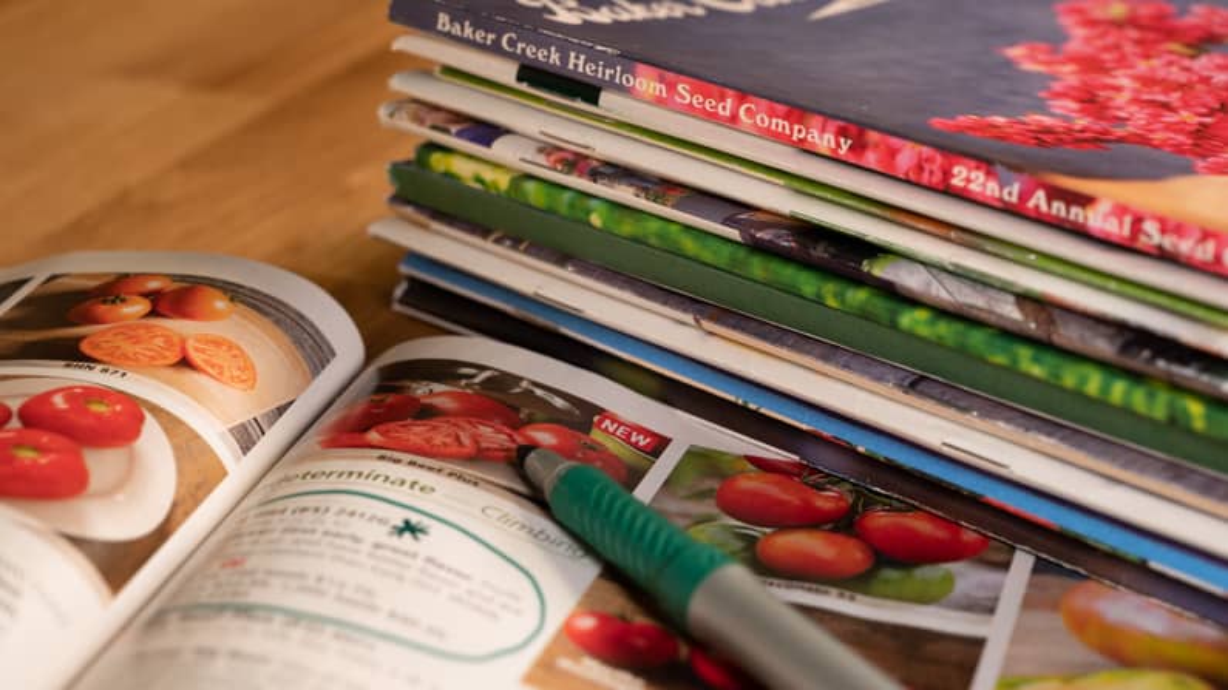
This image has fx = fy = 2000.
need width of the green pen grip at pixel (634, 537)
10 mm
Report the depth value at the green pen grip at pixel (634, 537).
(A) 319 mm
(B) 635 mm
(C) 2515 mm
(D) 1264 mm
A
